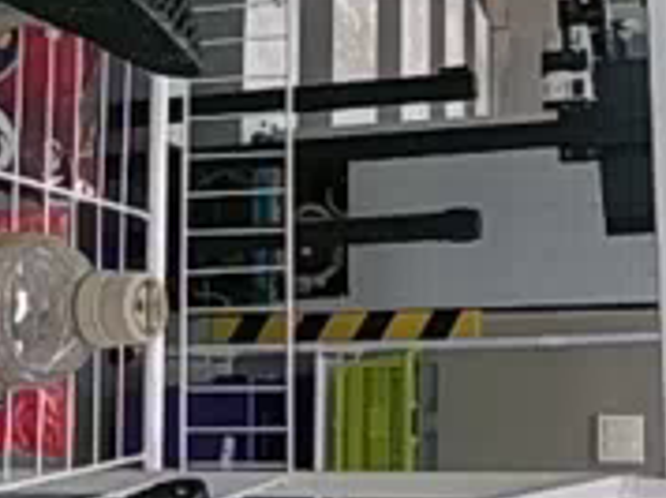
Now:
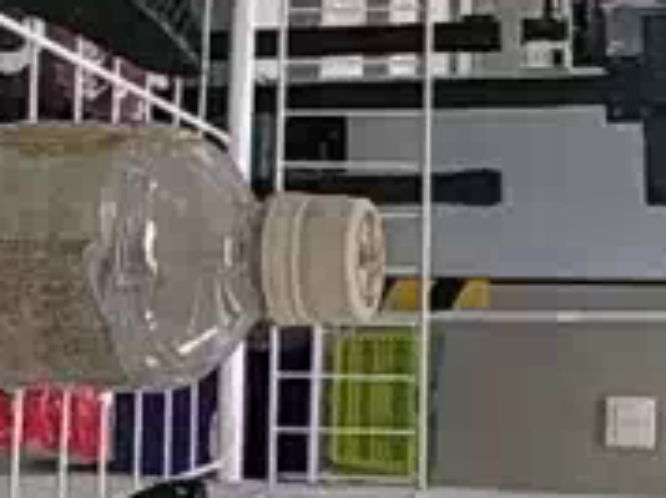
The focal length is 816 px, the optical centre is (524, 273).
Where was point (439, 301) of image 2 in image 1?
[434, 331]
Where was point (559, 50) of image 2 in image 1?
[579, 80]
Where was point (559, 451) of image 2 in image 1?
[555, 468]
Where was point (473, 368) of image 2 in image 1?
[471, 391]
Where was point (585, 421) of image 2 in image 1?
[579, 436]
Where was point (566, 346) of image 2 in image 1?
[558, 368]
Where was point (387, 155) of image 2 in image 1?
[381, 198]
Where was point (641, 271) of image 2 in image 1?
[627, 295]
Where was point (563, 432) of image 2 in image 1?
[558, 450]
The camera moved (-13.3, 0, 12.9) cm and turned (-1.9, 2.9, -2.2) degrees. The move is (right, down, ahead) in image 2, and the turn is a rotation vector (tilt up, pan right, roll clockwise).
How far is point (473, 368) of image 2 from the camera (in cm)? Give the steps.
Same point in image 1: (471, 391)
Lens distortion: small
Corrected for the turn = (471, 391) rotated by (1.9, -2.9, 2.2) degrees = (426, 361)
Shift in x = 426 − 473 = -47 px
Pixels from centre = 426 − 524 = -98 px
Depth = (focal length × move right − pixels from centre × move ahead) ÷ shift = (816 × (-13.3) − (-98) × 12.9) ÷ (-47) = (-10852.8 − (-1264.2)) ÷ (-47) = -9588.6 ÷ (-47) = 204.0 cm
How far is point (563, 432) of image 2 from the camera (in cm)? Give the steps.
Same point in image 1: (558, 450)
Lens distortion: small
Corrected for the turn = (558, 450) rotated by (1.9, -2.9, 2.2) degrees = (510, 422)
Shift in x = 510 − 563 = -53 px
Pixels from centre = 510 − 524 = -14 px
Depth = (focal length × move right − pixels from centre × move ahead) ÷ shift = (816 × (-13.3) − (-14) × 12.9) ÷ (-53) = (-10852.8 − (-180.6)) ÷ (-53) = -10672.2 ÷ (-53) = 201.4 cm
